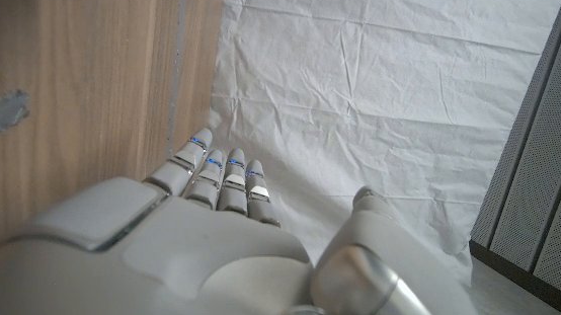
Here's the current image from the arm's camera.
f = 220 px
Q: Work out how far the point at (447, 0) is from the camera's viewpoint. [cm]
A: Roughly 56.7 centimetres from the viewpoint.
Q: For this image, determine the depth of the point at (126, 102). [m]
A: Estimated at 0.191 metres.
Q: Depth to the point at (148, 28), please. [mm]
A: About 207 millimetres.
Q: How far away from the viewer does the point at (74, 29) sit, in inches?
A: 5.0 inches or so.
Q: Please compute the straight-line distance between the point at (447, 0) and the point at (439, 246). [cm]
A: That's roughly 64.0 centimetres.
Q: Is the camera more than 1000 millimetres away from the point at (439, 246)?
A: No
